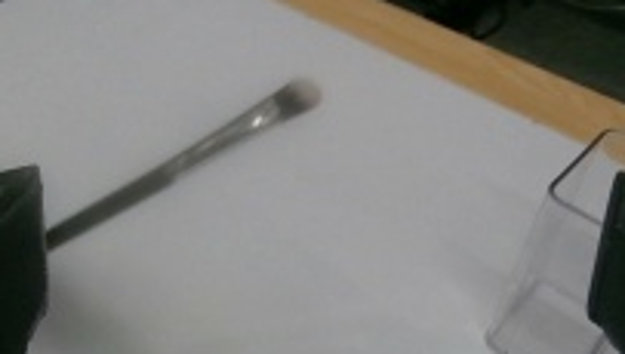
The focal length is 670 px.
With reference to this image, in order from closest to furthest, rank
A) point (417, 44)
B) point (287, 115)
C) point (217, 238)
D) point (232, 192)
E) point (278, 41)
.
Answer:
point (217, 238) → point (232, 192) → point (287, 115) → point (278, 41) → point (417, 44)

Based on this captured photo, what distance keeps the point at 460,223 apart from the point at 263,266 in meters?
0.12

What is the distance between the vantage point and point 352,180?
1.348 ft

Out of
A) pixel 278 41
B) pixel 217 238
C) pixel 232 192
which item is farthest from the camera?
pixel 278 41

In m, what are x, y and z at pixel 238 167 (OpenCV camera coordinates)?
(-0.046, -0.006, 0.410)

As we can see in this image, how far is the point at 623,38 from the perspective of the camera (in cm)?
184.8

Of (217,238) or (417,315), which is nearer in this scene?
(417,315)

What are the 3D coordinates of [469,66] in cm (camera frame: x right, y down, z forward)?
(12.6, -9.0, 55.4)

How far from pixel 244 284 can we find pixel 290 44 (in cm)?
23.6

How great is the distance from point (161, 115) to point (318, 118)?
0.10m

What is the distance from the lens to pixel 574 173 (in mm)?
279

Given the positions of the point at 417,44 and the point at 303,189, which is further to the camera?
the point at 417,44

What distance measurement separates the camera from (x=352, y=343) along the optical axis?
32.6cm

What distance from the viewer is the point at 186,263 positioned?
352 mm

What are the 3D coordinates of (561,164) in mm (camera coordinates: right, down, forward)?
(156, -8, 436)

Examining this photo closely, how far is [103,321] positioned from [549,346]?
207mm

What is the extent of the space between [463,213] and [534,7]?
1.71 meters

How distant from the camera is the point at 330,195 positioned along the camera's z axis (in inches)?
15.70

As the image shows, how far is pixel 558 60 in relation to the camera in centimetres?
175.0

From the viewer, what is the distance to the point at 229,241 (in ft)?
1.20

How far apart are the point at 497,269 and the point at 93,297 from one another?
0.698ft

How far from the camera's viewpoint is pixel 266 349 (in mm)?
319

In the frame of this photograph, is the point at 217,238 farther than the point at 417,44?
No
